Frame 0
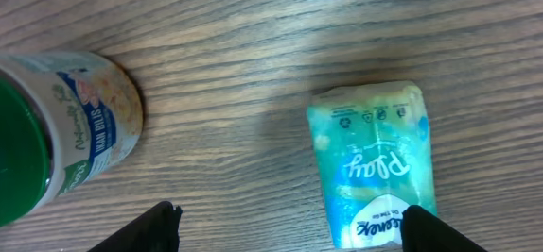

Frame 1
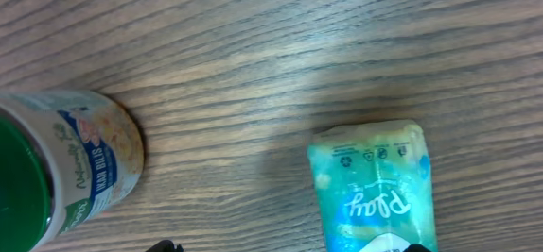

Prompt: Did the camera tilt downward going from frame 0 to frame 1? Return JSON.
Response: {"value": "no"}

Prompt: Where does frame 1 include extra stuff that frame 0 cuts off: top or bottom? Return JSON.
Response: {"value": "top"}

